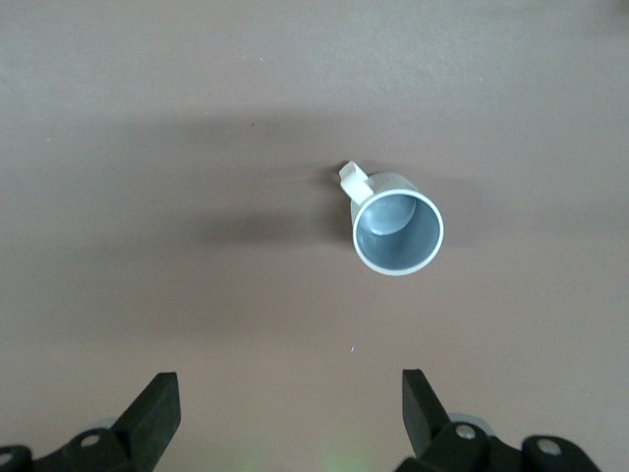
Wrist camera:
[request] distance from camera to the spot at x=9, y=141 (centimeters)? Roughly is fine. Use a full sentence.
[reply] In this image, the depth of the spot at x=9, y=141 is roughly 43 cm.
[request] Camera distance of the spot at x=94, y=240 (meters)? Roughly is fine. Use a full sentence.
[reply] The spot at x=94, y=240 lies at roughly 0.47 m from the camera.
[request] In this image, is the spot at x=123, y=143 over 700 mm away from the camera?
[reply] No.
